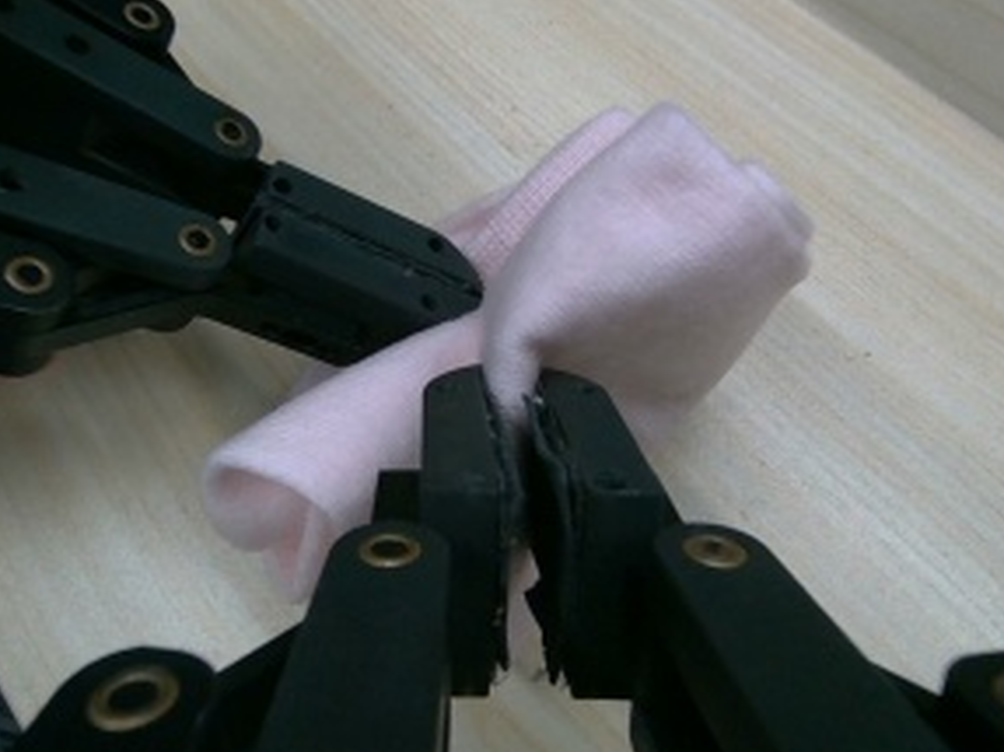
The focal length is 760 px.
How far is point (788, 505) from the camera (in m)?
0.137
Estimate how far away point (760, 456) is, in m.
0.141
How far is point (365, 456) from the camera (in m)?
0.093
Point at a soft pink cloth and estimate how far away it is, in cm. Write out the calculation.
Location: (638, 253)
Edges: (237, 542), (766, 177)
Span in the image = sqrt((766 - 237)^2 + (542 - 177)^2) = 643 px
Actual span: about 7.9 cm
Depth = focal length * actual span / span in the image = 760 * 7.9 / 643 = 9.3 cm
